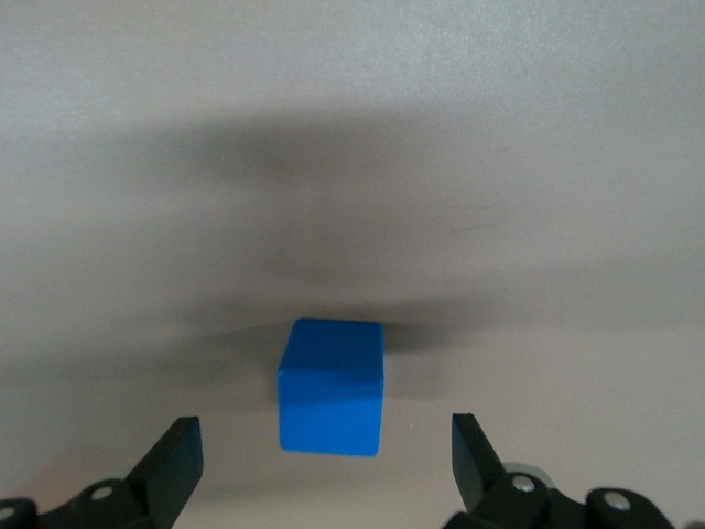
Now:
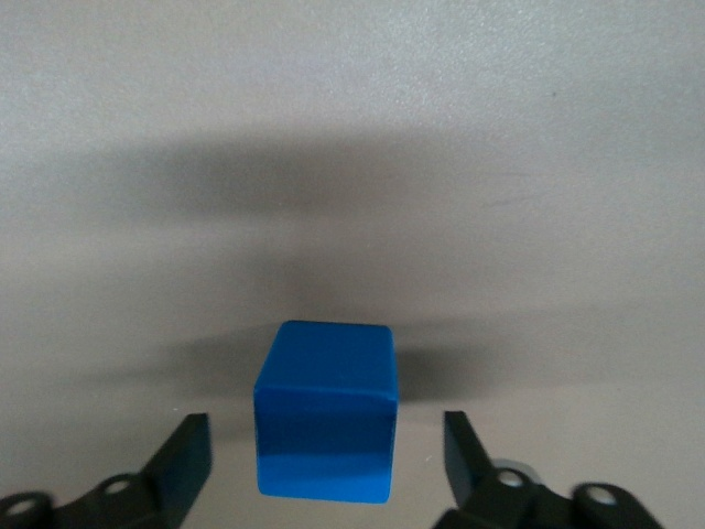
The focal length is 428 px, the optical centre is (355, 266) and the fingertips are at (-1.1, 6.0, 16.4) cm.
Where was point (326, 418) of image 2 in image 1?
[331, 394]
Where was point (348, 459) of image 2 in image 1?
[347, 424]
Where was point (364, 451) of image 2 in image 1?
[358, 419]
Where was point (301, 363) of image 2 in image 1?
[312, 352]
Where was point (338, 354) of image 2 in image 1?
[340, 345]
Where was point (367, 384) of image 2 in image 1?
[361, 368]
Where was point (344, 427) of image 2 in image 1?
[344, 400]
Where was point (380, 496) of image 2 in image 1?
[371, 450]
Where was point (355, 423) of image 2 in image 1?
[352, 398]
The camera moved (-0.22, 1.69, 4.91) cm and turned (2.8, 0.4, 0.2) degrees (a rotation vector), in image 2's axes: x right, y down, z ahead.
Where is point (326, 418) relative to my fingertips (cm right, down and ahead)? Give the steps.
Match in image 1: (331, 394)
Lens distortion: small
Without the rotation = (331, 394) rotated by (-2.8, -0.4, -0.2) degrees = (328, 417)
Disparity in x = 328 - 326 = 2 px, too small to triangulate
Depth ≈ 14.9 cm
Right of the camera = (x - centre x) * depth / focal length = (326 - 355) * 14.9 / 428 = -1.0 cm
Down from the camera = (y - centre y) * depth / focal length = (418 - 266) * 14.9 / 428 = 5.3 cm
From the fingertips = (right, down, depth) - fingertips = (-1.0, 5.3, 14.9) - (-1.1, 6.0, 16.4) = (0.1, -0.7, -1.5) cm
Would closing now pinch that exact spot? yes
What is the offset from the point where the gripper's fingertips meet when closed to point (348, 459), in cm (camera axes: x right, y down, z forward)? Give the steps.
Match in image 1: (347, 424)
Lens distortion: small, but the shift is too small to rely on once the turn is undone
Depth ≈ 15.3 cm
Right of the camera = (x - centre x) * depth / focal length = (348 - 355) * 15.3 / 428 = -0.3 cm
Down from the camera = (y - centre y) * depth / focal length = (459 - 266) * 15.3 / 428 = 6.9 cm
From the fingertips = (right, down, depth) - fingertips = (-0.3, 6.9, 15.3) - (-1.1, 6.0, 16.4) = (0.8, 0.9, -1.1) cm
Would closing now pinch that exact spot? yes
